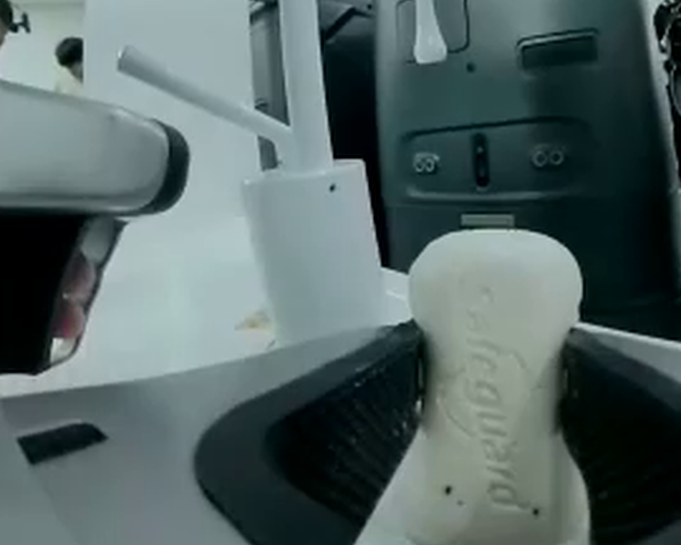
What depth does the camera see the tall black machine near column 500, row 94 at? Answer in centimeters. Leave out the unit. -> 47.7
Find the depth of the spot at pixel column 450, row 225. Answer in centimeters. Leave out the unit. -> 62.4
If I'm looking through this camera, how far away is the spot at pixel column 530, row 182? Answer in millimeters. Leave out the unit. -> 492
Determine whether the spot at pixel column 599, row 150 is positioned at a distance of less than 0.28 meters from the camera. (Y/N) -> N
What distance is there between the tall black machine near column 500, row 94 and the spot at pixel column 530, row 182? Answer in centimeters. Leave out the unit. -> 14.2
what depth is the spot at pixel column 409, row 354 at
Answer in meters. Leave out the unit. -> 0.112
